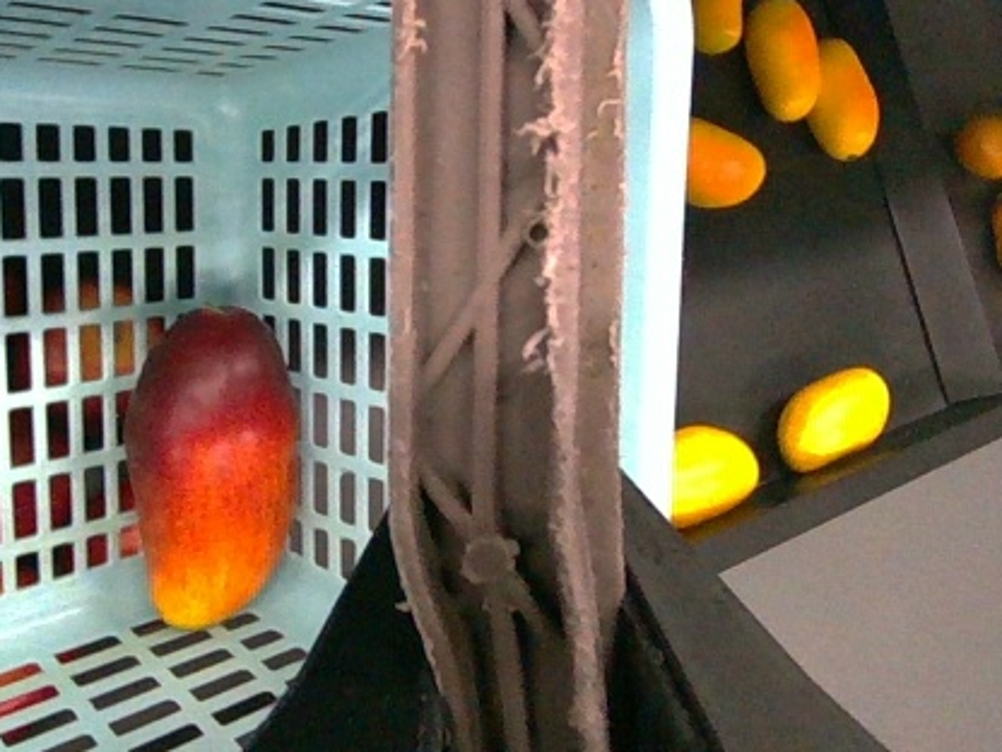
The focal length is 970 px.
Edge to edge, how wide is the mango seen at (213,447) in inches? No need to be exact. Tell me briefly. Answer: roughly 2 in
Looking at this photo, what's the depth of the mango seen at (213,447) in inches? No need to be exact. Answer in a sentence. Answer: It's 13 in away.
Sanity check: how long is the mango seen at (213,447) really in inches? No need to be exact. Tell me briefly. Answer: Approximately 4 in.
